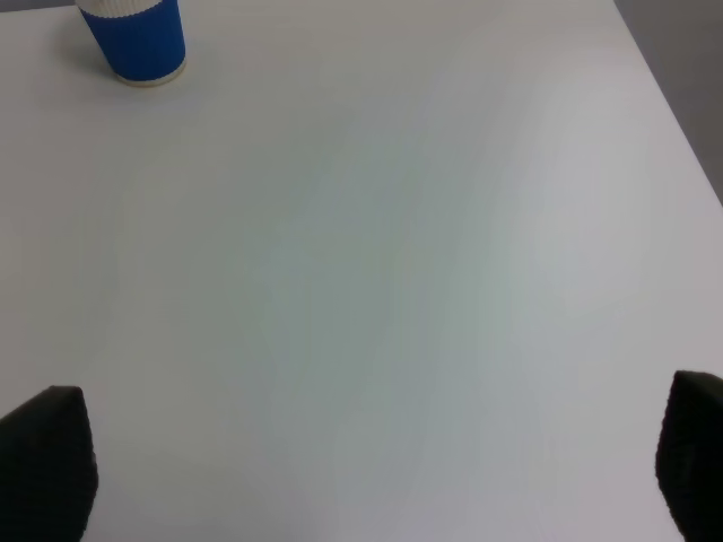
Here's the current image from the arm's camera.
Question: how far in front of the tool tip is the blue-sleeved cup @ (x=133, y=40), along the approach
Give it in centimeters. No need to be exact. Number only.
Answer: 40

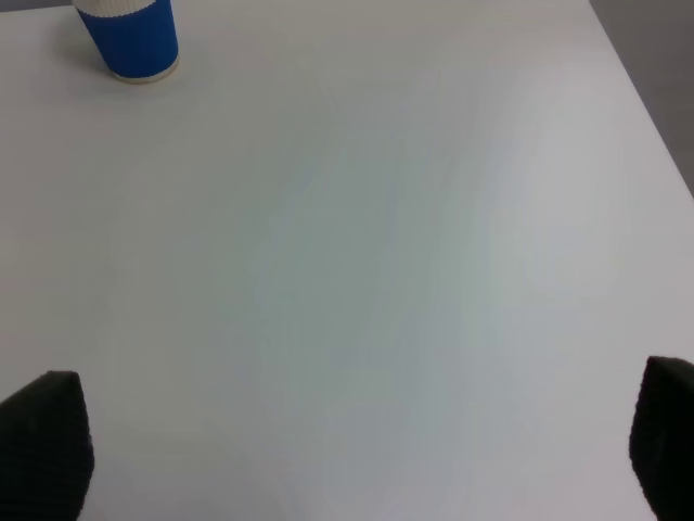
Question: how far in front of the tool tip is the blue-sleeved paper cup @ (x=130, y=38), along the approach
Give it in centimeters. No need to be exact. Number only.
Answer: 40

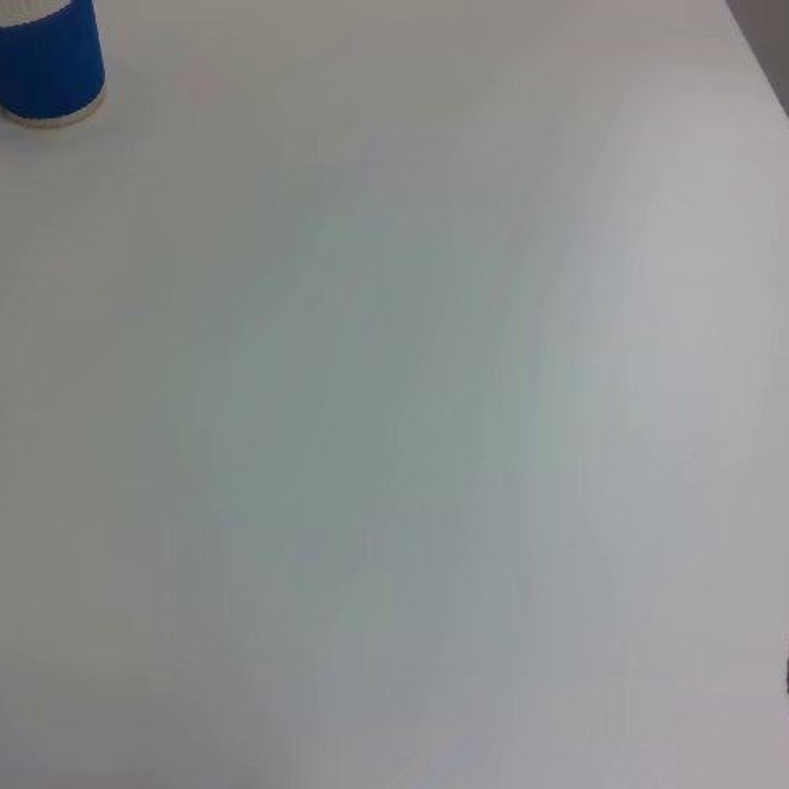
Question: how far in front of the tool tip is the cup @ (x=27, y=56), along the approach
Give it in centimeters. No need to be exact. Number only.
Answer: 40

